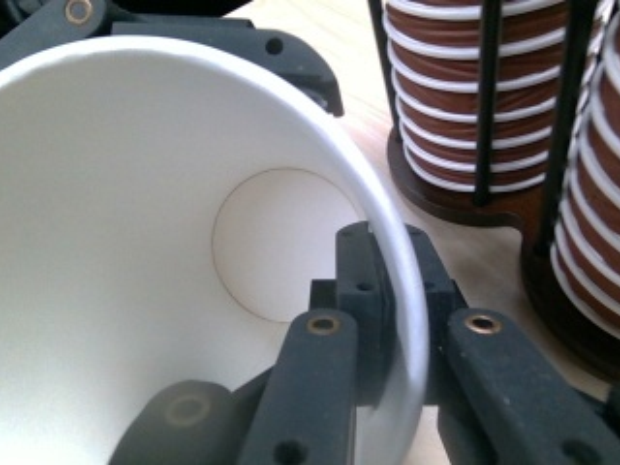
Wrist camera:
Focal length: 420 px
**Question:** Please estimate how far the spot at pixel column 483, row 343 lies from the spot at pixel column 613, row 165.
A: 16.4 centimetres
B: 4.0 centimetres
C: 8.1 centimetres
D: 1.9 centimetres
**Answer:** C

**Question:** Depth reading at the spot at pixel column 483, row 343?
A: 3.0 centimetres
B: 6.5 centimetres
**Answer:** B

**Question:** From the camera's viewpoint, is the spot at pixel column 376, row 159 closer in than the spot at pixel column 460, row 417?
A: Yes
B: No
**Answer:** B

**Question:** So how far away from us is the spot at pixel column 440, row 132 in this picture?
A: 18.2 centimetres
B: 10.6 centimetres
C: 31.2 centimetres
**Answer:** A

